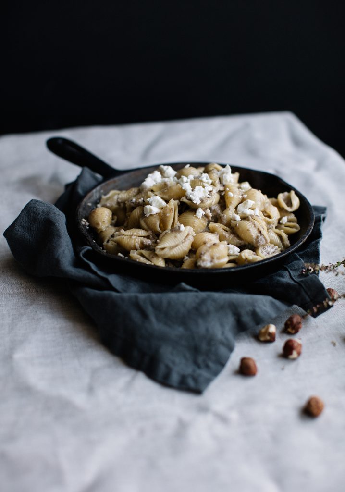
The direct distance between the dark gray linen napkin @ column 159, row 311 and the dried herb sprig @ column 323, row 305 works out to 5 inches.
